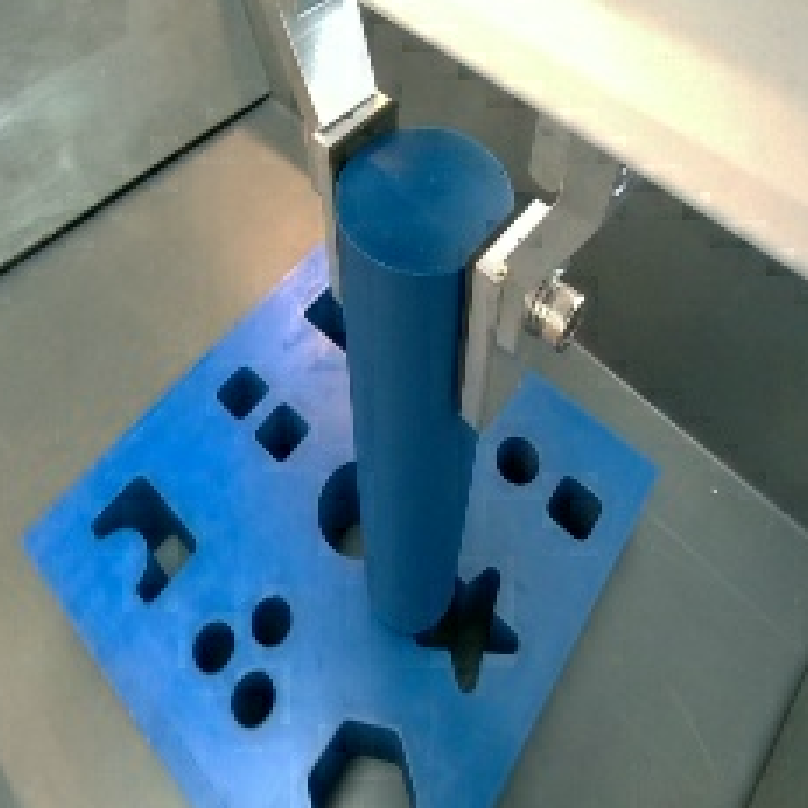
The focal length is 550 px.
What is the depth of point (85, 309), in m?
0.407
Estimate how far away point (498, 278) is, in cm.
10.3
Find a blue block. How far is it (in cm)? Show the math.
Pixel: (197, 564)
Edges: (100, 463), (536, 715)
Apparent size = √((536 − 100)² + (715 − 463)²) = 504 px
Real size ≈ 23.4 cm
Depth = focal length × real size ÷ apparent size = 550 × 23.4 ÷ 504 = 25.5 cm
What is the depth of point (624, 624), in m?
0.294
